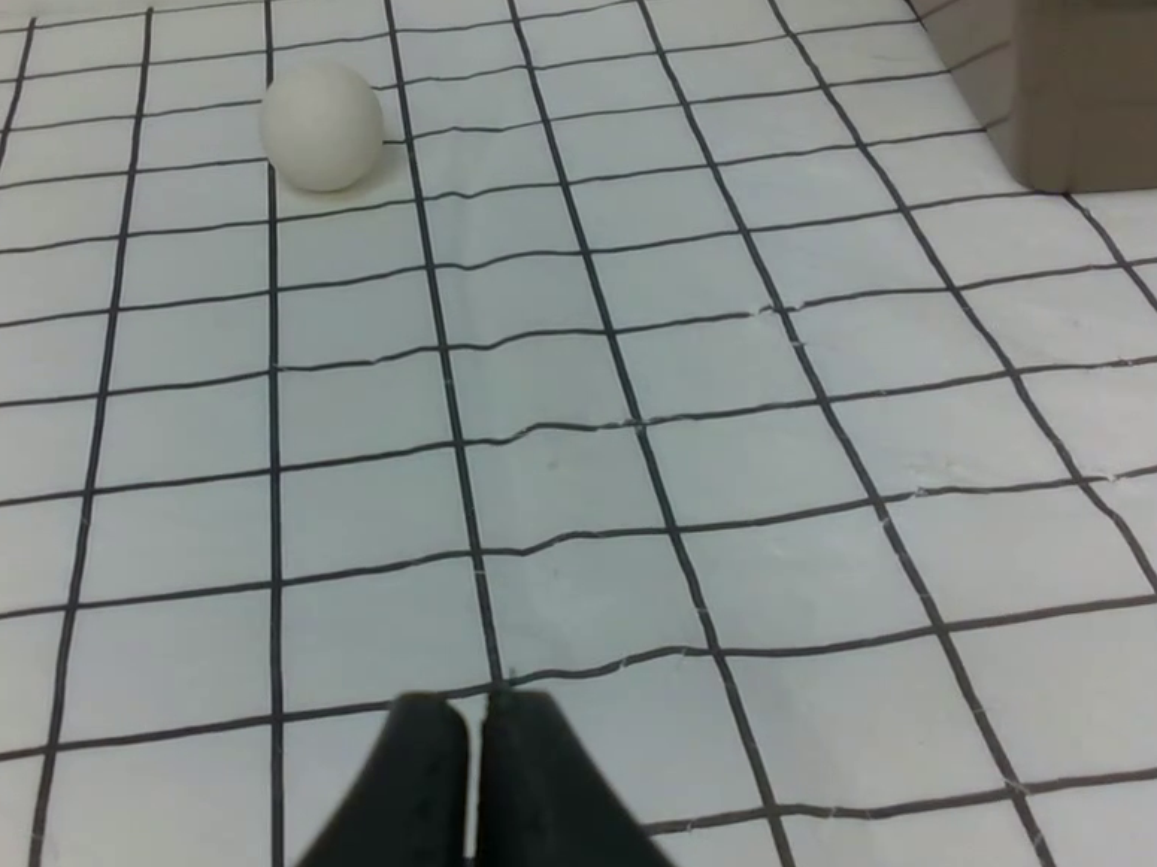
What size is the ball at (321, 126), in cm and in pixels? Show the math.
Actual size ≈ 4.0 cm
Edge pixels: (321, 61), (321, 191)
Size in the image = 191 − 61 = 130 px
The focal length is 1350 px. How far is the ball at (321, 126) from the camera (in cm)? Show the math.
Depth = focal length × actual size / size in the image = 1350 × 4.0 / 130 = 41.5 cm
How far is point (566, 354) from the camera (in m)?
0.367
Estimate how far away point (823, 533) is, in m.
0.312
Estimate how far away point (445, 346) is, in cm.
37.3
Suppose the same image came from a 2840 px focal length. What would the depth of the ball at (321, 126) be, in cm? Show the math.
Depth = focal length × actual size / size in the image = 2840 × 4.0 / 130 = 87.4 cm
